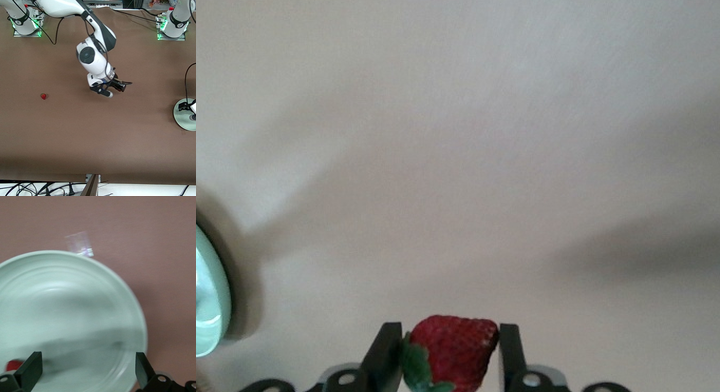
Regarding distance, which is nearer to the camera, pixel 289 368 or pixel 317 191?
pixel 317 191

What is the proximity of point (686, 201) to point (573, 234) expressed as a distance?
0.07 meters

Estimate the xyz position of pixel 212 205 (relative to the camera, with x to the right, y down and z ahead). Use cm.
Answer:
(-25.0, 0.9, 42.6)

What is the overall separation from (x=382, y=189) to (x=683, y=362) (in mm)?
233

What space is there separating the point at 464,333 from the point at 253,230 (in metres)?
0.33

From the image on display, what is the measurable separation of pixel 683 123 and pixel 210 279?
1.473ft

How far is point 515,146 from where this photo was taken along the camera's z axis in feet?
0.83

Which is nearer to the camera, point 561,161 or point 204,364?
point 561,161

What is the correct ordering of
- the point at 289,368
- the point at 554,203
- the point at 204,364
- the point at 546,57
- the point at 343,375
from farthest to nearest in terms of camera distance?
the point at 204,364, the point at 289,368, the point at 554,203, the point at 546,57, the point at 343,375

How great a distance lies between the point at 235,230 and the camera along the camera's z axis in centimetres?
41.9

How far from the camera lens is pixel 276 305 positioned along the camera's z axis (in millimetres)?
421

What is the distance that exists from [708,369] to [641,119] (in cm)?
15.3

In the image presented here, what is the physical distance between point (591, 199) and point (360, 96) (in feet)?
0.58

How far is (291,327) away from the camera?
41.9 centimetres

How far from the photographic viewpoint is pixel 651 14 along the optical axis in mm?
199

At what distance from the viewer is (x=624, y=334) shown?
25.1 cm

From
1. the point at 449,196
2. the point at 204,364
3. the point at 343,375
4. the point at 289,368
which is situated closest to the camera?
the point at 343,375

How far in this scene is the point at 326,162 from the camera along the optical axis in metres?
0.33

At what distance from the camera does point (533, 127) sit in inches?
9.62

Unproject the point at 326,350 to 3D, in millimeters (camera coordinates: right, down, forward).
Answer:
(-128, 151, 402)

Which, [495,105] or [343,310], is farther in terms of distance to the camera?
[343,310]

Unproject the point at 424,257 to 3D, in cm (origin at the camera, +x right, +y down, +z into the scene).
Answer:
(-2.5, 4.7, 31.2)

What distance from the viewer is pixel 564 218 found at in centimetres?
25.0
